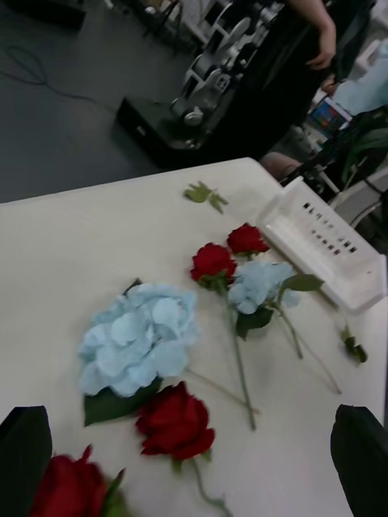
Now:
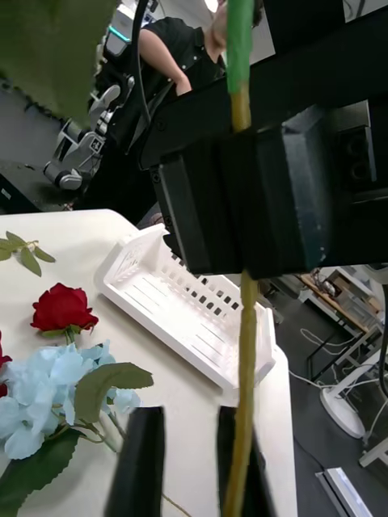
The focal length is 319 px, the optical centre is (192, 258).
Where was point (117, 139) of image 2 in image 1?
[250, 83]
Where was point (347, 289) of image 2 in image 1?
out of view
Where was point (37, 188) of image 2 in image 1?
[164, 124]
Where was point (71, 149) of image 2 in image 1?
[197, 87]
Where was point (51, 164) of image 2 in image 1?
[178, 101]
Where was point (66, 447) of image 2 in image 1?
[268, 313]
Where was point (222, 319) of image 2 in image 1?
[340, 259]
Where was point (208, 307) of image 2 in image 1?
[329, 248]
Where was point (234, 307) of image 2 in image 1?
[351, 250]
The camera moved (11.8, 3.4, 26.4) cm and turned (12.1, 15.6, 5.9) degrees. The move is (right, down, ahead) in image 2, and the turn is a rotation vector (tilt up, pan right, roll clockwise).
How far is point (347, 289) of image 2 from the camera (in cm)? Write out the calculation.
Same point in image 1: out of view, so can't triangulate
Estimated depth ~ 327.0 cm
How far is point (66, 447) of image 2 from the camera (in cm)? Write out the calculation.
Same point in image 1: (268, 313)
Lens distortion: small
Corrected for the turn = (268, 313) rotated by (-12.1, -15.6, -5.9) degrees = (190, 380)
Shift in x = 190 - 66 = 124 px
Pixels from centre = 190 - 192 = -2 px
Depth = (focal length * move right - pixels from centre * move ahead) / shift = (319 * 11.8 - (-2) * 26.4) / 124 = (3764.2 - (-52.8)) / 124 = 3817 / 124 = 30.8 cm
